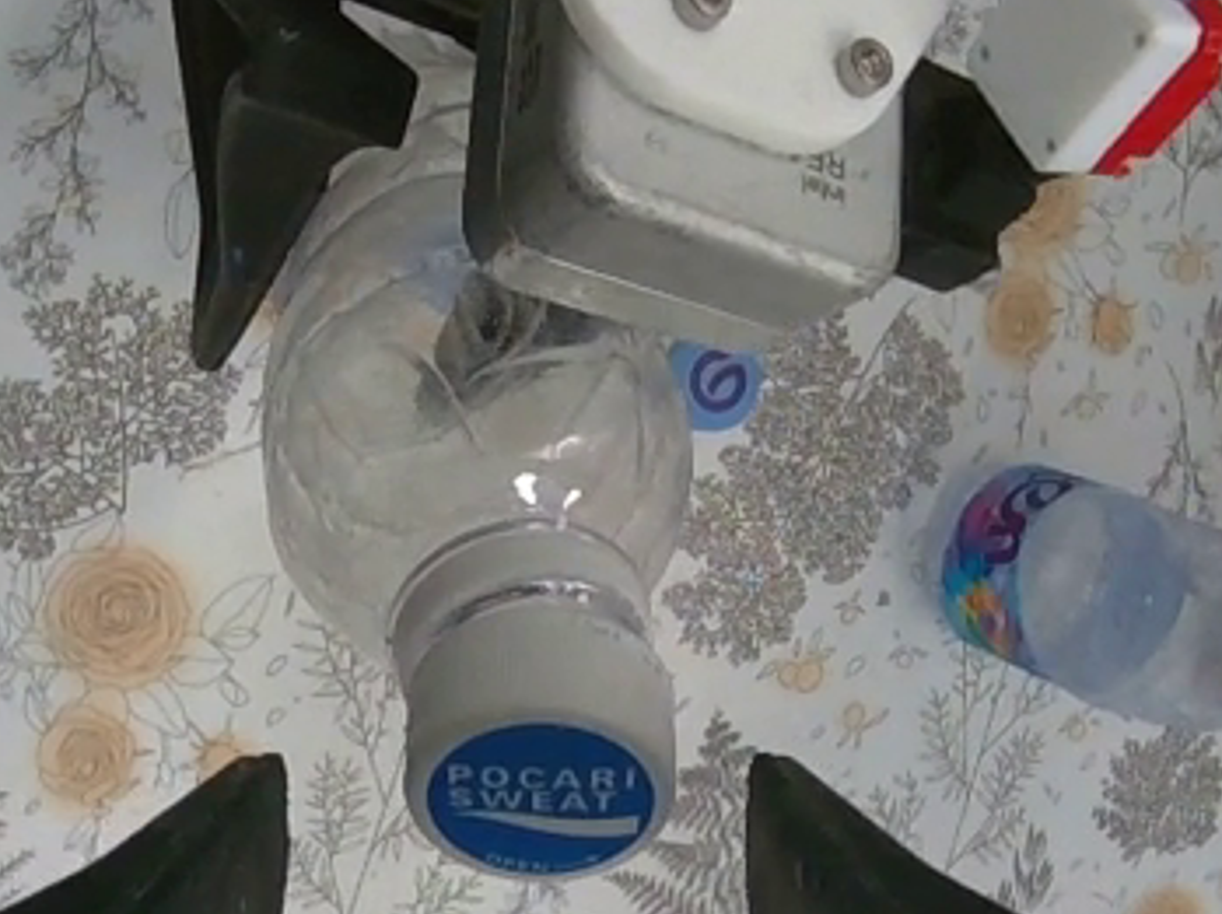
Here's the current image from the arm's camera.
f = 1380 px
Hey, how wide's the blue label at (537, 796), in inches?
around 1.0 in
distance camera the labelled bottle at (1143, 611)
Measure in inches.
around 14.6 in
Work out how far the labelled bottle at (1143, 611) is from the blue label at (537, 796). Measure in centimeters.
around 27.7 cm
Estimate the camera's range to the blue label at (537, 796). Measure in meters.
around 0.149 m
